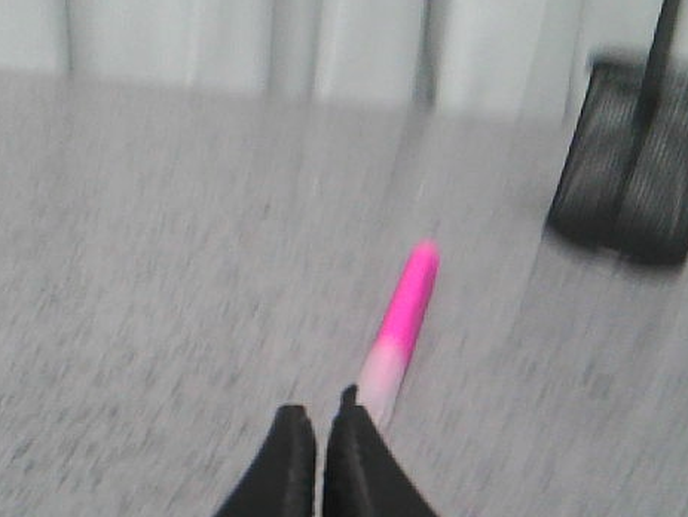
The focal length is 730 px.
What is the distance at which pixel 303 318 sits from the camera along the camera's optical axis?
0.311 meters

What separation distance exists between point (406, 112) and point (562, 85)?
162 mm

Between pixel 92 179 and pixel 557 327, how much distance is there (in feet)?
0.846

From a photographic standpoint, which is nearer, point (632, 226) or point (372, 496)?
point (372, 496)

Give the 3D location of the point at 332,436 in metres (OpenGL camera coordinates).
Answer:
(-0.002, -0.025, -0.102)

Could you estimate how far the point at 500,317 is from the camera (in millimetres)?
342

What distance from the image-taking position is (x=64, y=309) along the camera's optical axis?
284 mm

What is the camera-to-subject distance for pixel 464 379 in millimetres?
289

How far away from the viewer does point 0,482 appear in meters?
0.204

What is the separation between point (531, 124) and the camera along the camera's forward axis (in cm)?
67.4

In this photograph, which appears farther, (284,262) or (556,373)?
(284,262)

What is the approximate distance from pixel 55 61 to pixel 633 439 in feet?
1.610

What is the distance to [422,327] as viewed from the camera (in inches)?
12.63

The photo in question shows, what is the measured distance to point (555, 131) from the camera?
26.19 inches

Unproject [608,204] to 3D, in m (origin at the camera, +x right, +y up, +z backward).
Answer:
(0.147, 0.030, -0.412)

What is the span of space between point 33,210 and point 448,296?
20.7cm

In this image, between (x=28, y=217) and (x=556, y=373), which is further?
(x=28, y=217)

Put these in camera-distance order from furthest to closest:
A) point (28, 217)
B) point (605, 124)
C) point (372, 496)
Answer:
point (605, 124) → point (28, 217) → point (372, 496)

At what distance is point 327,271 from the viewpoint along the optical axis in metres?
0.354

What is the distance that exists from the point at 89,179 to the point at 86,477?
0.758ft

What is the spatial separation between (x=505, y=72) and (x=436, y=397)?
1.507 feet

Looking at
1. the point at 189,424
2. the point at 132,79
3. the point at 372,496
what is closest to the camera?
the point at 372,496

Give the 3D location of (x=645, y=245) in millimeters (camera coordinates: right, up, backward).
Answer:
(165, 7, -407)
